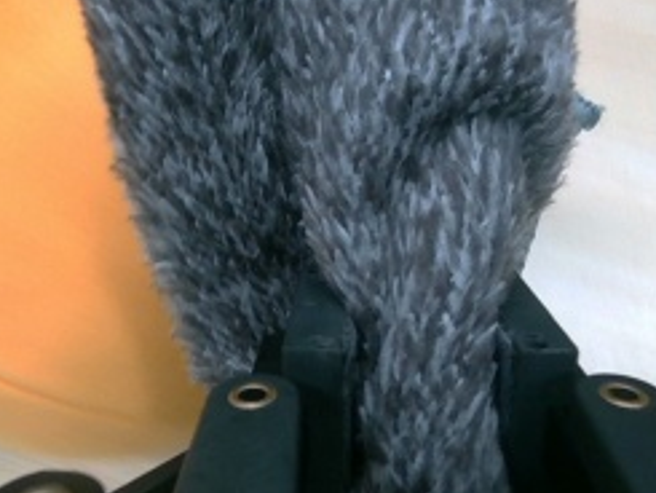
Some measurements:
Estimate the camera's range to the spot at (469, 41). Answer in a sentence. I'd estimate 7.6 cm.
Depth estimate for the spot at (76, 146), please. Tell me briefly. Somewhere near 23.4 cm.
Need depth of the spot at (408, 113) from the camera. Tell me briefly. Estimated at 7.7 cm.
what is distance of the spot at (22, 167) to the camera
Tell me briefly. Roughly 23.1 cm from the viewpoint.
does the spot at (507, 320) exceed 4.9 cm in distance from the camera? yes
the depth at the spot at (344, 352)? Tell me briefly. Roughly 7.4 cm from the viewpoint.
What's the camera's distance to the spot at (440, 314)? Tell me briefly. 7.5 cm from the camera.
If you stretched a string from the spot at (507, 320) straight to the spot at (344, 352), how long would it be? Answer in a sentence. They're about 2.4 cm apart.
